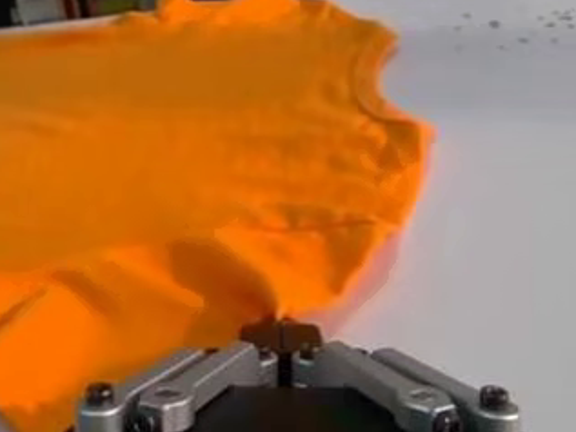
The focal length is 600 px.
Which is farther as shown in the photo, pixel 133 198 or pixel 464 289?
pixel 133 198

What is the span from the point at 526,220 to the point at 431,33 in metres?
0.256

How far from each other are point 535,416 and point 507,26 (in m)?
0.375

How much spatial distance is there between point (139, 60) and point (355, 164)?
26.2 centimetres

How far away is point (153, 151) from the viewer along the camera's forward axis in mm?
376

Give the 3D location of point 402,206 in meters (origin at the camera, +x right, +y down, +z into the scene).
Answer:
(0.055, -0.005, 0.296)

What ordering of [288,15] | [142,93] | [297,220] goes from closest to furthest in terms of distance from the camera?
[297,220] < [142,93] < [288,15]

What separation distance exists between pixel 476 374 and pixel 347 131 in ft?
0.610

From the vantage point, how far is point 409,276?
0.860ft

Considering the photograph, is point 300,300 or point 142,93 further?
point 142,93

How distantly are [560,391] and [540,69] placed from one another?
27.5cm

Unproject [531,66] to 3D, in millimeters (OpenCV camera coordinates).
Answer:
(169, -105, 425)

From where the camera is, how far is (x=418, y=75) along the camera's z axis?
42.9 centimetres

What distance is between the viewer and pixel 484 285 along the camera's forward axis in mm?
253

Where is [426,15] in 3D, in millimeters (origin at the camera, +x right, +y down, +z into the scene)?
(120, -177, 530)

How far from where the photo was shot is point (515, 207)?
0.295 metres

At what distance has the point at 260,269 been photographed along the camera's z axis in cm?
26.2

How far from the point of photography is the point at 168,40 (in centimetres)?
54.4

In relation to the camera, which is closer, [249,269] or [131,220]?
[249,269]

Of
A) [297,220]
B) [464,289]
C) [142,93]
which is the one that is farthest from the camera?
[142,93]

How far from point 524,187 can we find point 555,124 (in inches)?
2.84

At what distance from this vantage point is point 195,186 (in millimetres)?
338

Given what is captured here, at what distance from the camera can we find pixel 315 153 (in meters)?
0.350
